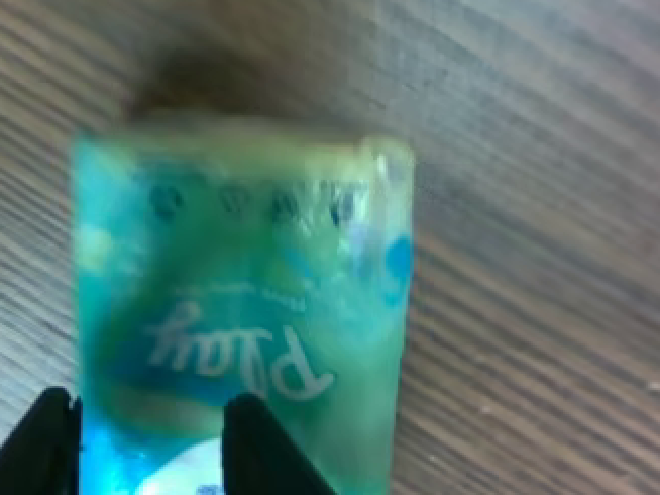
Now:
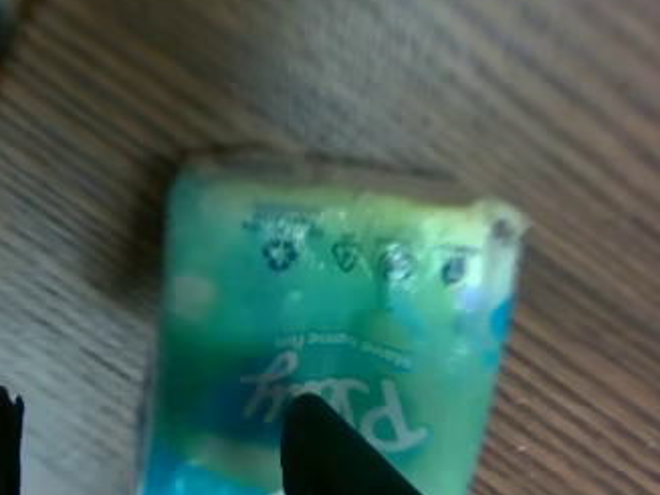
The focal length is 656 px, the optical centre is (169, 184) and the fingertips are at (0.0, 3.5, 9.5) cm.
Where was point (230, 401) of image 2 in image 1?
[137, 352]
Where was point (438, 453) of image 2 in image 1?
[347, 401]
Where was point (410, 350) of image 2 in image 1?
[304, 293]
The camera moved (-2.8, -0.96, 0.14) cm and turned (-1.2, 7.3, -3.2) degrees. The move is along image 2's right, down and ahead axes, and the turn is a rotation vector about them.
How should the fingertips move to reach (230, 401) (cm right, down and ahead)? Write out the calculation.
In image 1: (137, 352)
Lens distortion: small
Without the rotation = (137, 352) rotated by (1.2, -7.3, 3.2) degrees = (44, 335)
Parallax in x = 44 − 230 = -186 px
Pixels from centre = 44 − 169 = -125 px
Depth = (focal length × move right − pixels from centre × move ahead) ÷ parallax = (656 × (-2.8) − (-125) × 0.14) ÷ (-186) = (-1836.8 − (-17.5)) ÷ (-186) = -1819.3 ÷ (-186) = 9.8 cm
Right of the camera = (x − centre x) × depth ÷ focal length = (230 − 169) × 9.8 ÷ 656 = 0.9 cm
Down from the camera = (y − centre y) × depth ÷ focal length = (401 − 184) × 9.8 ÷ 656 = 3.2 cm
From the fingertips = (right, down, depth) − fingertips = (0.9, 3.2, 9.8) − (0.0, 3.5, 9.5) = (0.9, -0.3, 0.3) cm
Between the fingers? yes
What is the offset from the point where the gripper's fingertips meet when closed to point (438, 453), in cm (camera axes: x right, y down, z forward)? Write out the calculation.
In image 1: (347, 401)
Lens distortion: small
Without the rotation = (347, 401) rotated by (1.2, -7.3, 3.2) degrees = (247, 388)
Parallax in x = 247 − 438 = -191 px
Pixels from centre = 247 − 169 = 78 px
Depth = (focal length × move right − pixels from centre × move ahead) ÷ parallax = (656 × (-2.8) − 78 × 0.14) ÷ (-191) = (-1836.8 − 10.92) ÷ (-191) = -1847.72 ÷ (-191) = 9.7 cm
Right of the camera = (x − centre x) × depth ÷ focal length = (438 − 169) × 9.7 ÷ 656 = 4.0 cm
Down from the camera = (y − centre y) × depth ÷ focal length = (453 − 184) × 9.7 ÷ 656 = 4.0 cm
From the fingertips = (right, down, depth) − fingertips = (4.0, 4.0, 9.7) − (0.0, 3.5, 9.5) = (4.0, 0.5, 0.2) cm
Between the fingers? maybe
